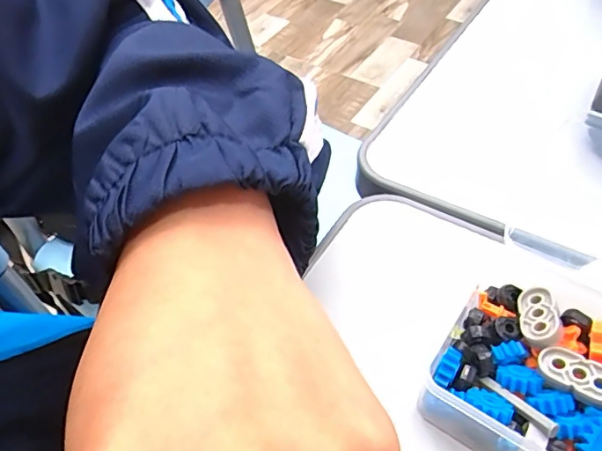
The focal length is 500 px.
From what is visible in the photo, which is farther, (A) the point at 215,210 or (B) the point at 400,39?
(B) the point at 400,39

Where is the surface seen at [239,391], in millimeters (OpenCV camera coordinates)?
(-13, 35, 106)

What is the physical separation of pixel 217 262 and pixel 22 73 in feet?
0.489

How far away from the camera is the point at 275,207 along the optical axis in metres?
0.157

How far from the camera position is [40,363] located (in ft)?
1.026

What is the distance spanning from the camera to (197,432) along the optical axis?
0.096 m

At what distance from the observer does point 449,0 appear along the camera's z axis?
166.3 cm

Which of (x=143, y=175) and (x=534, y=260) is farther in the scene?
(x=534, y=260)

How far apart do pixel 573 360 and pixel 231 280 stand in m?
0.116

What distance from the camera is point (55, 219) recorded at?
1.852 ft

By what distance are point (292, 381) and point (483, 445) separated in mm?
87

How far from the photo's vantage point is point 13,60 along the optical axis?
0.215 metres

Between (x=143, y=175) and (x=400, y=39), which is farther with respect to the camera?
(x=400, y=39)

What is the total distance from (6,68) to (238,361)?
179mm

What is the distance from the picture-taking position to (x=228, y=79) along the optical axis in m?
0.194

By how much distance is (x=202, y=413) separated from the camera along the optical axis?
100 mm

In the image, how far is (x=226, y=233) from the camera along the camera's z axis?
0.464 ft

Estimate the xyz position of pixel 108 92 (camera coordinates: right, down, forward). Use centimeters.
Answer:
(-7.1, -4.9, 18.7)

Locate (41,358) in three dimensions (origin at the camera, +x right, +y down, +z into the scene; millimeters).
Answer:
(-162, 83, 316)

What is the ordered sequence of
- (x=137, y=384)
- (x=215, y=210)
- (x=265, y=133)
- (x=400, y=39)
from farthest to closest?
(x=400, y=39)
(x=265, y=133)
(x=215, y=210)
(x=137, y=384)

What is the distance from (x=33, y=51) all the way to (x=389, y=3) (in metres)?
1.550

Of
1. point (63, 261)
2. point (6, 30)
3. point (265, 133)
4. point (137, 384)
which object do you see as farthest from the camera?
point (63, 261)
